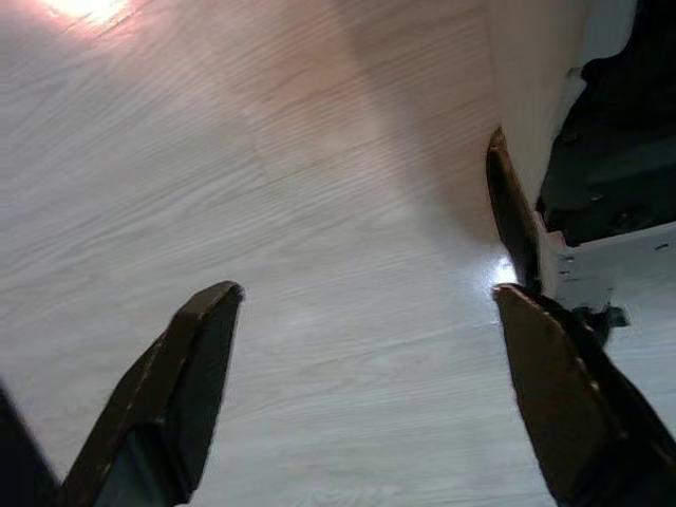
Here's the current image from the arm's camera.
> Can you tell how far the floor located at <263, 265> is from the camera? Measure in cm. A rough figure will do.
52 cm
> between point <352, 58> and point <176, 371> which is further from camera
Point <352, 58>
> Point <171, 464> is how far from the floor located at <263, 265>? Measure in cm. A rough figure will do.
46 cm
> am i right that point <184, 367> is further from camera than point <427, 381>
No
> Point <284, 270> or point <171, 464>: which one is farther away from the camera?
Point <284, 270>
